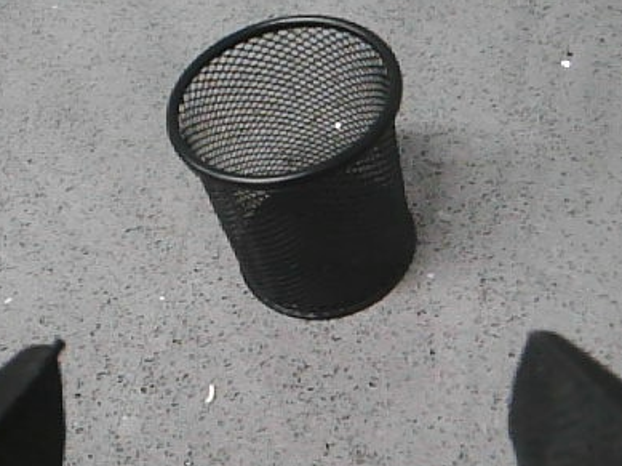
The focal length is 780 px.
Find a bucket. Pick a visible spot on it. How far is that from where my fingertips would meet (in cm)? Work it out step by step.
Where the fingertips would meet: pixel (298, 394), depth ≈ 11.7 cm
Bucket: pixel (304, 216), depth ≈ 28.3 cm
Ahead = object depth - fingertip depth = 28.3 - 11.7 = 16.6 cm
Right of the fingertips ≈ 0.3 cm
Down from the fingertips ≈ -1.9 cm
Straight-line distance = √(ahead² + right² + down²) = √(16.6² + 0.3² + (-1.9)²) = 16.7 cm
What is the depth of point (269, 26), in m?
0.32
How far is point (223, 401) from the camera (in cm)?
31.8
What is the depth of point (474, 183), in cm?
36.7
